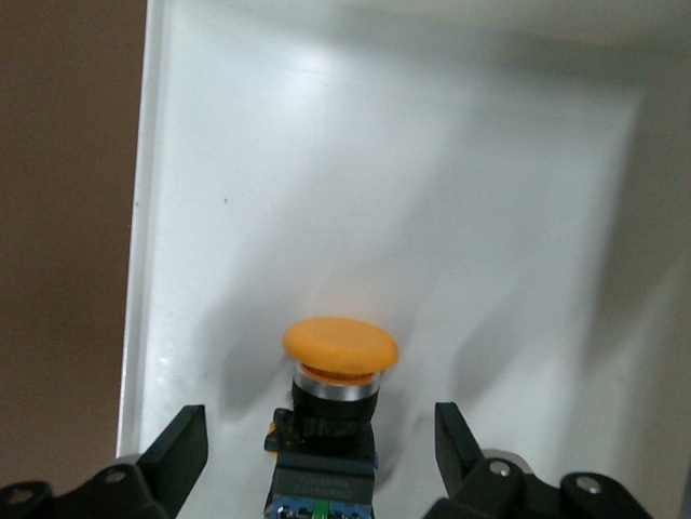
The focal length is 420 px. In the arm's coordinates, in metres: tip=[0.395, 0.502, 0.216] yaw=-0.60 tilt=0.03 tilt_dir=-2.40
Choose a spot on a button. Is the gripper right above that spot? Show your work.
Button: at (339, 348)
Spot straight below the gripper: (320, 413)
Error right in the image ≈ 0.009 m
Error up in the image ≈ 0.035 m
Image right, in the arm's axes = (cos(yaw), sin(yaw)) = (cos(-0.60), sin(-0.60)) = (0.825, -0.565)
Image up, in the arm's axes = (-sin(yaw), cos(yaw)) = (0.565, 0.825)
Move = error right · image right + error up · image up = 0.009 · (0.825, -0.565) + 0.035 · (0.565, 0.825) = (0.027, 0.024) m
New position = tip + move = (0.395, 0.502) + (0.027, 0.024) = (0.422, 0.526) m
Length of the move = √(0.027² + 0.024²) = 0.036 m
Lined up (within 0.02 m)? 0.036 ≥ 0.02, so no
